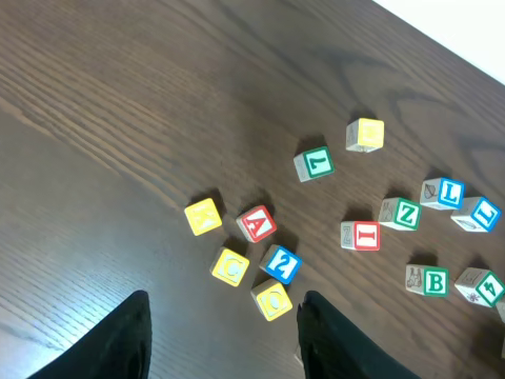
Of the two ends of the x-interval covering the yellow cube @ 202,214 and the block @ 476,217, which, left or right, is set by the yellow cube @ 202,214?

Left

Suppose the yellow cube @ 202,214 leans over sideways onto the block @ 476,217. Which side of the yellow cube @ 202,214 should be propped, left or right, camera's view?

Right

